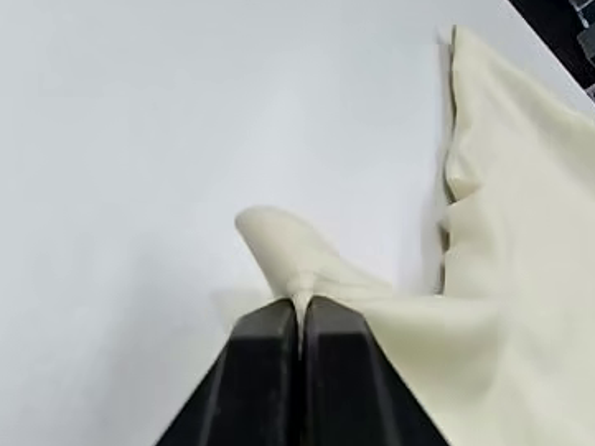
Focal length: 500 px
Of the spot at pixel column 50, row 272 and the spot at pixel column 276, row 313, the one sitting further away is the spot at pixel column 50, row 272.
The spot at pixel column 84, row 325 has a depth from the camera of 114mm.
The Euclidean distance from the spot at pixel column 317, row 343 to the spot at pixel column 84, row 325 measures 66mm.
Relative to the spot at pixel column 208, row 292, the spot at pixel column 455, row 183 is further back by 110mm.
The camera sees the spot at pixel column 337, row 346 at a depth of 71mm.
